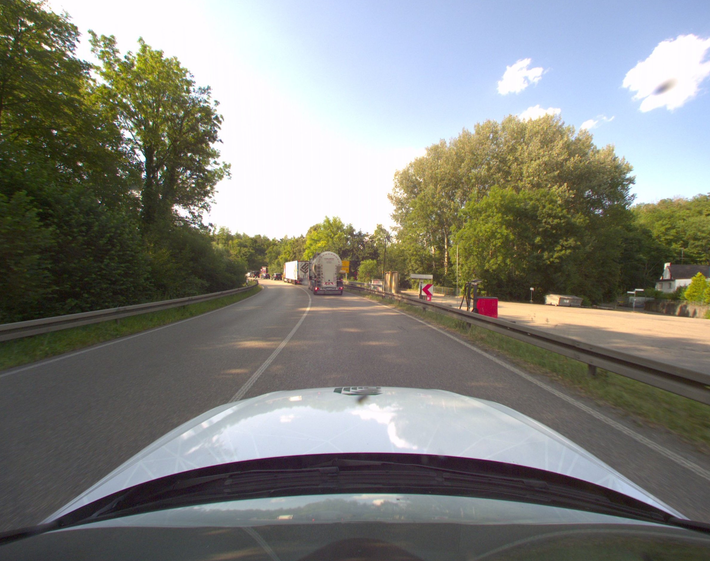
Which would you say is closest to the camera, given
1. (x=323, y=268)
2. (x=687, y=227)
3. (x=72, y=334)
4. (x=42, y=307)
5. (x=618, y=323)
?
(x=72, y=334)

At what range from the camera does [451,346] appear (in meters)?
6.29

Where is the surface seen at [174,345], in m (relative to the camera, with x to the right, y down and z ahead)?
(-4.20, 1.48, 6.69)

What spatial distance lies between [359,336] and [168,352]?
4.25 meters

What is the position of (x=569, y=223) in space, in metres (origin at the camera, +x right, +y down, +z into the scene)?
(27.30, -7.22, 36.78)

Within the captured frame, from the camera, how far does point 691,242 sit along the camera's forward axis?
76692 mm

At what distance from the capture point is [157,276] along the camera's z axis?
15.0 meters

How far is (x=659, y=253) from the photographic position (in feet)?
261

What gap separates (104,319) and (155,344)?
1944mm

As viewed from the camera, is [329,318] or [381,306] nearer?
[329,318]

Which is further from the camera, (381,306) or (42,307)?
(381,306)

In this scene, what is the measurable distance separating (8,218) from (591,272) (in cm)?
6565

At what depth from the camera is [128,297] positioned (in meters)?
11.1

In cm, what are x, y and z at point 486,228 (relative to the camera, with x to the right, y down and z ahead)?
(1627, -639, 3568)

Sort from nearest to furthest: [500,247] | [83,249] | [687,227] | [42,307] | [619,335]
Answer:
[42,307] < [83,249] < [619,335] < [500,247] < [687,227]

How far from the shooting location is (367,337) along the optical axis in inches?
289

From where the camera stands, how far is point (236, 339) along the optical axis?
7.30 m

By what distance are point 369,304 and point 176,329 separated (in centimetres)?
1025

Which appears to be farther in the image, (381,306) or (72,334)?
(381,306)

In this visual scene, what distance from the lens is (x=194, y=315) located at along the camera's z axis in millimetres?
11874

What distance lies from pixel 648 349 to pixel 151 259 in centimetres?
1982

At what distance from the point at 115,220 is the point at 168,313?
4.01 metres

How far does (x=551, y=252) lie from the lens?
36.8m
